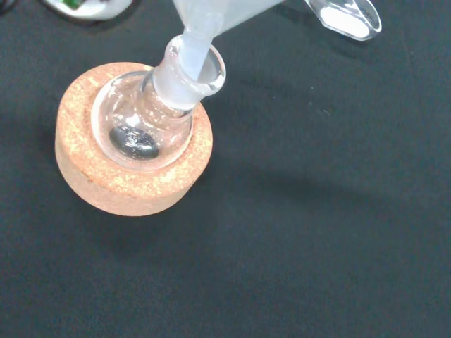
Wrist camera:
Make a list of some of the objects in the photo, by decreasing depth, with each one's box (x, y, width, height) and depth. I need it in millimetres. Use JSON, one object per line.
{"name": "clear glass vial", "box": [305, 0, 77, 41], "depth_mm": 364}
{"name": "clear glass vial", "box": [92, 36, 134, 135], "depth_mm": 200}

